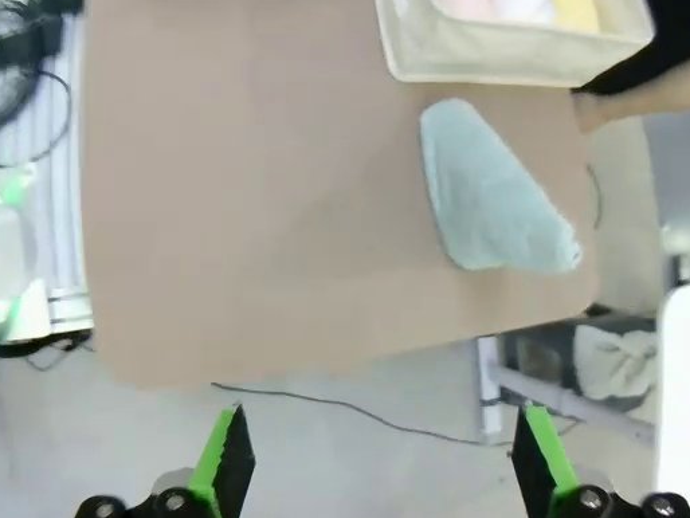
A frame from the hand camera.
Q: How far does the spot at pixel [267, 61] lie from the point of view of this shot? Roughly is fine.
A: About 20 inches
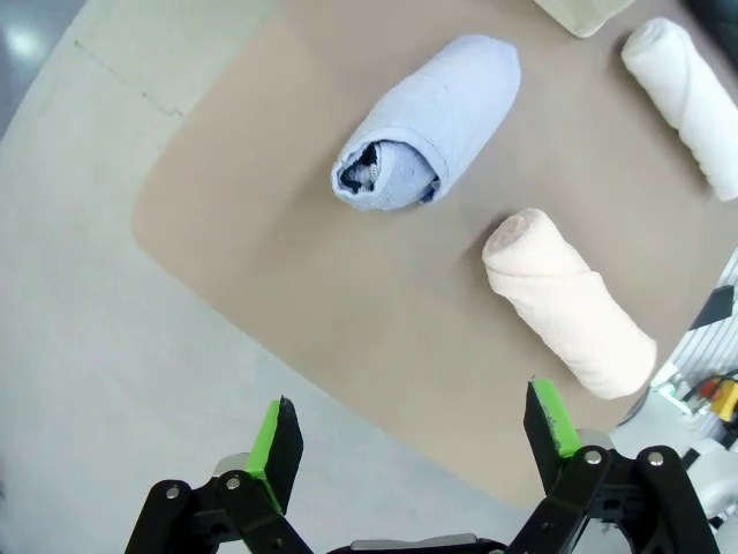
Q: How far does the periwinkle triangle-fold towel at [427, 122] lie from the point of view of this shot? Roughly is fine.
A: About 8 inches
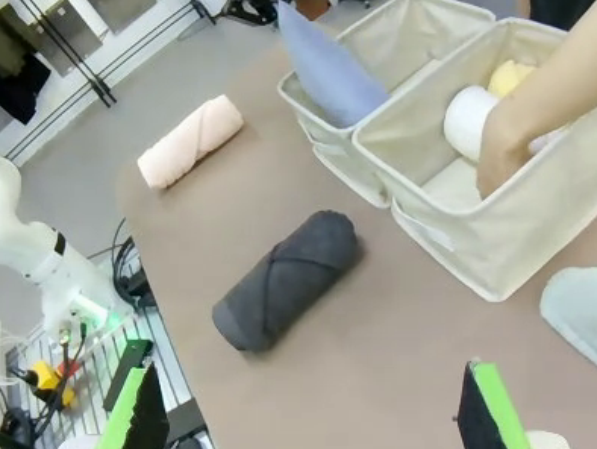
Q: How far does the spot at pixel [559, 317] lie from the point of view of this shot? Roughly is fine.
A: About 20 inches
